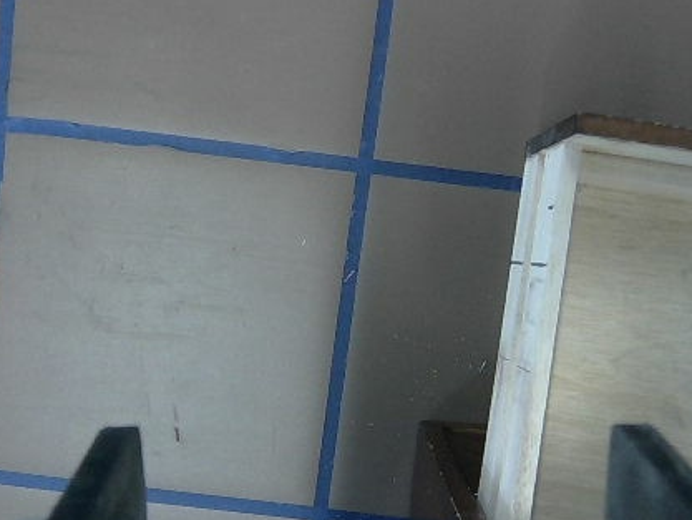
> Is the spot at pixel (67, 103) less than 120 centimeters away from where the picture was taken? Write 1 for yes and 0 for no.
1
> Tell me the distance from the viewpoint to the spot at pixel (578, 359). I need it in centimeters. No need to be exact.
40 centimeters
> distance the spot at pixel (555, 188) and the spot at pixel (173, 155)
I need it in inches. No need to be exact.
10 inches
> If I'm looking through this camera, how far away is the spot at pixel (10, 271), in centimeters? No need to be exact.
51 centimeters
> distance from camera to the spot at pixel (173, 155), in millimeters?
502 millimeters
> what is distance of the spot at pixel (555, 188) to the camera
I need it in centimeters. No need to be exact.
35 centimeters
